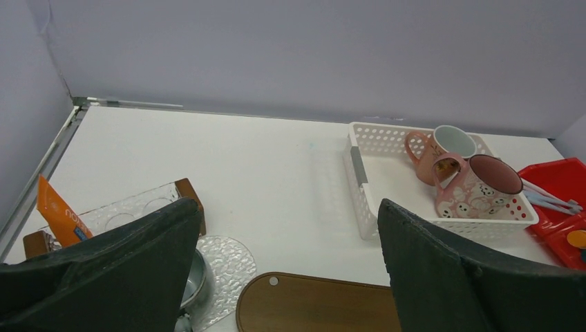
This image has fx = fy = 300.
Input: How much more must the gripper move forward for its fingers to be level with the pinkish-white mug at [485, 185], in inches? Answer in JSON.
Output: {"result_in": 7.5}
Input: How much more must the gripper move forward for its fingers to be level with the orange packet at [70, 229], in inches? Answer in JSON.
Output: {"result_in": 2.6}
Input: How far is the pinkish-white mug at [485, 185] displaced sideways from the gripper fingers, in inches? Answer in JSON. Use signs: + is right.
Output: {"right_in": 11.5}
